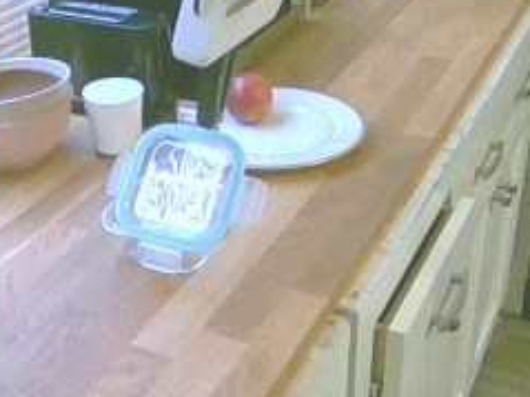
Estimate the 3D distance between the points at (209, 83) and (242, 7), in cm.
8.9
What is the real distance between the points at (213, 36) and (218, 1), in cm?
3.4
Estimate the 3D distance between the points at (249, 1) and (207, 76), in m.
0.087
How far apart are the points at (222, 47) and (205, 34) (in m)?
0.048
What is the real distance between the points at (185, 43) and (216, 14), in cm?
3.8
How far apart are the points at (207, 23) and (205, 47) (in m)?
0.022
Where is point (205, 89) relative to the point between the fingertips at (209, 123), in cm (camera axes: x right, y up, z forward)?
-0.6, 3.3, -2.9
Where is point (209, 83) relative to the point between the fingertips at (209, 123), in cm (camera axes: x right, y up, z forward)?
-0.2, 3.9, -3.6
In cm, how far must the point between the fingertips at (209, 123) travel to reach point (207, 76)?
6.0
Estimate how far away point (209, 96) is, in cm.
88.2
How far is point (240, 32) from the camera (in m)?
0.834
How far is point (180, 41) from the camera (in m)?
0.773
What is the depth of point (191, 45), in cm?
77.0
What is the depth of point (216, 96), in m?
0.877
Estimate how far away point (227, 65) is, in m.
0.858
